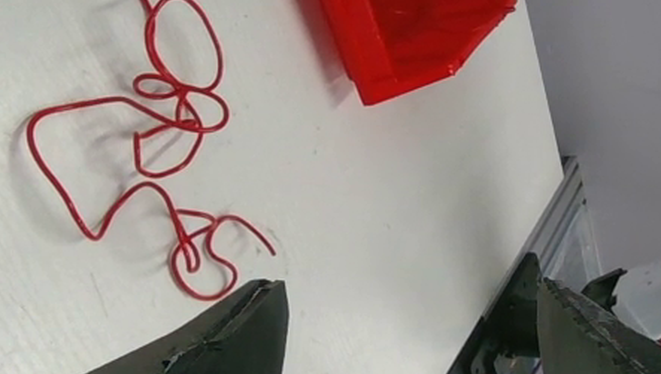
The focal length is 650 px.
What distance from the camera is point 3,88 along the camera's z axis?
30.1 cm

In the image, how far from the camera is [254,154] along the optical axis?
412 millimetres

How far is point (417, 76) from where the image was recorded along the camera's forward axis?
0.45 metres

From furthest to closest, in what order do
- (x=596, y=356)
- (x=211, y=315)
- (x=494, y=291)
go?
(x=494, y=291) → (x=211, y=315) → (x=596, y=356)

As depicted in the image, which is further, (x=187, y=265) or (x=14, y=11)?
(x=187, y=265)

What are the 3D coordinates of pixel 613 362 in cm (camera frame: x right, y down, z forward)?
(4.1, 2.5, 8.7)

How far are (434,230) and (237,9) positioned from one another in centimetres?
26.9

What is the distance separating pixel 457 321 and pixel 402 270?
0.355 ft

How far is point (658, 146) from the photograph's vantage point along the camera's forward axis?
0.79 meters

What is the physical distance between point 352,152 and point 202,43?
5.78 inches

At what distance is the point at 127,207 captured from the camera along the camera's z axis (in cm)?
34.4

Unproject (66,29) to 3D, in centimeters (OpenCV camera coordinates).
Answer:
(-12.1, -7.3, 32.3)

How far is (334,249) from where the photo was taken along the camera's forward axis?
46.9 cm

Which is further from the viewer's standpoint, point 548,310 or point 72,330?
point 72,330

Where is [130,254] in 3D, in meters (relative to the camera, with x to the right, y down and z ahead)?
(-0.100, 0.035, 0.344)

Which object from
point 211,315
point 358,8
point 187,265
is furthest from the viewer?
point 358,8

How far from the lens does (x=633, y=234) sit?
0.89 metres

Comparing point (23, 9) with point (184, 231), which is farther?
point (184, 231)

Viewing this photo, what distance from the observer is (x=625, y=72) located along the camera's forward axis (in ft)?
2.50

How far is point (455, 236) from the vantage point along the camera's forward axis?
606 mm

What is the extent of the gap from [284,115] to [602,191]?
0.60 meters

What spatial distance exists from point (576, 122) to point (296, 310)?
55.6cm

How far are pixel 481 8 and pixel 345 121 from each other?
0.15 meters
